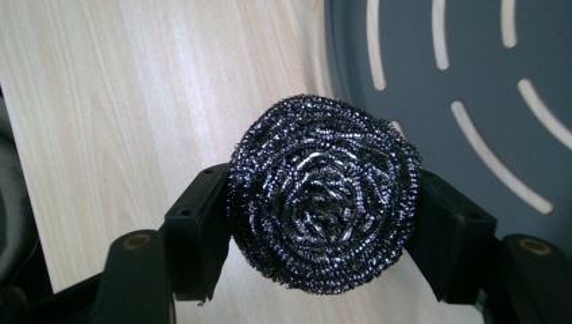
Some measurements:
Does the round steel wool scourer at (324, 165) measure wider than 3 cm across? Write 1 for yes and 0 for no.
1

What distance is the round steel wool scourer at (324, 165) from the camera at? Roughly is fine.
7 cm

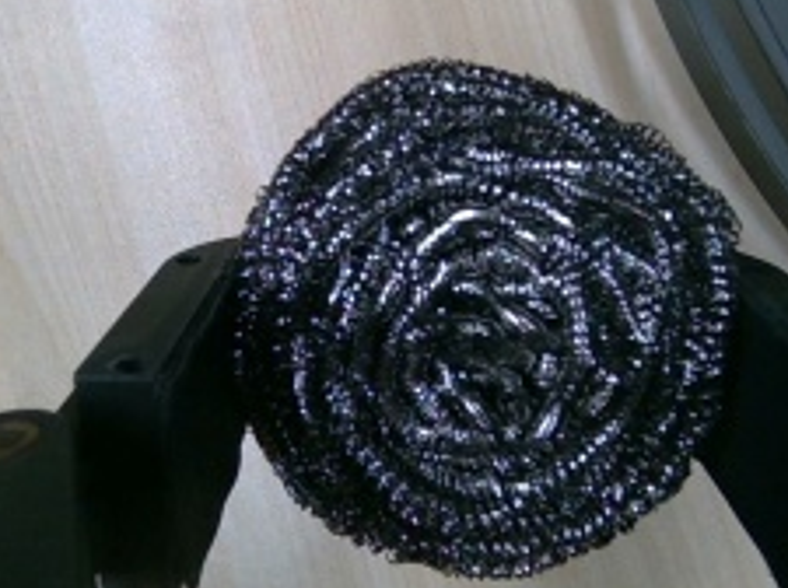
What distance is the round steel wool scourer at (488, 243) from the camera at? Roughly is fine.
7 cm

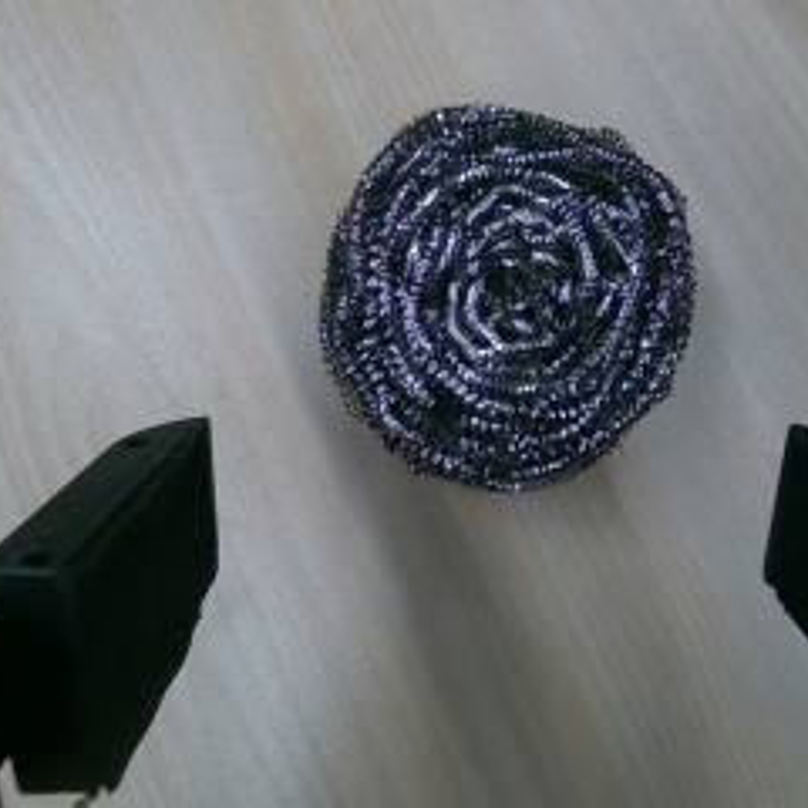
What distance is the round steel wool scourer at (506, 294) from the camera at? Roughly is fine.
10 cm

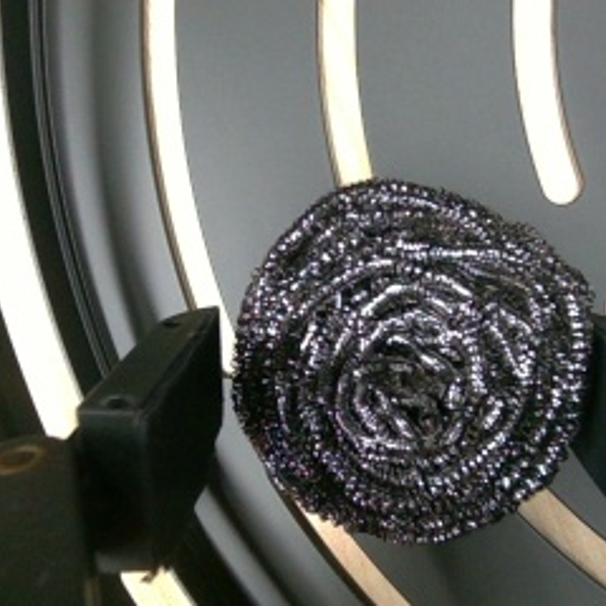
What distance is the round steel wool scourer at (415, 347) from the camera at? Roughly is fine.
7 cm

